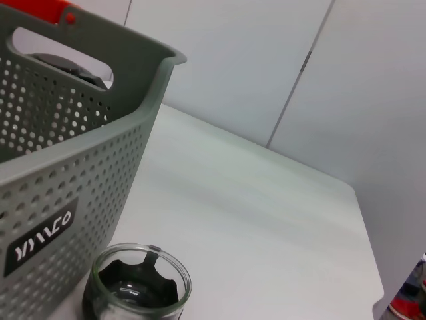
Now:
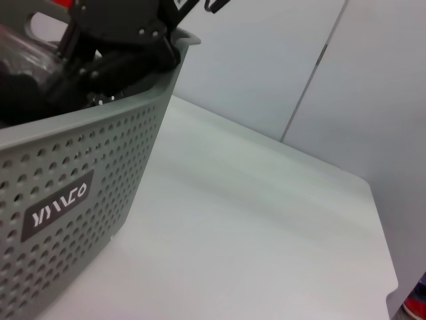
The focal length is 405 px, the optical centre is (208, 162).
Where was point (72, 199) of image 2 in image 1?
[56, 228]
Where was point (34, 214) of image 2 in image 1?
[17, 248]
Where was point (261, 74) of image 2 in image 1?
[246, 80]
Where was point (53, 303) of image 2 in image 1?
out of view
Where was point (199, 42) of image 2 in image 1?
[185, 60]
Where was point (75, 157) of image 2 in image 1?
[59, 186]
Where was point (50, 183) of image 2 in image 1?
[33, 216]
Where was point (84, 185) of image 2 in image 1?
[68, 212]
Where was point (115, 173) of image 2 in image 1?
[101, 196]
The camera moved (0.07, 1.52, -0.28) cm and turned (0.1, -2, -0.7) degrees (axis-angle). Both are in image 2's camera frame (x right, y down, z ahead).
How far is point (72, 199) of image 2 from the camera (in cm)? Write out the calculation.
Match in image 1: (56, 228)
Lens distortion: small
Without the rotation = (56, 228) rotated by (-0.1, 2, 0.7) degrees = (71, 226)
Shift in y = 226 − 199 = 27 px
Pixels from centre = 226 − 162 = 64 px
Depth = (focal length × move down − pixels from centre × move ahead) ÷ shift = (405 × 1.52 − 64 × (-0.28)) ÷ 27 = (615.6 − (-17.92)) ÷ 27 = 633.52 ÷ 27 = 23.5 cm
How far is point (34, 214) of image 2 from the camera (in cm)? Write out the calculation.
Match in image 1: (17, 248)
Lens distortion: small
Without the rotation = (17, 248) rotated by (-0.1, 2, 0.7) degrees = (33, 245)
Shift in y = 245 − 214 = 31 px
Pixels from centre = 245 − 162 = 83 px
Depth = (focal length × move down − pixels from centre × move ahead) ÷ shift = (405 × 1.52 − 83 × (-0.28)) ÷ 31 = (615.6 − (-23.24)) ÷ 31 = 638.84 ÷ 31 = 20.6 cm
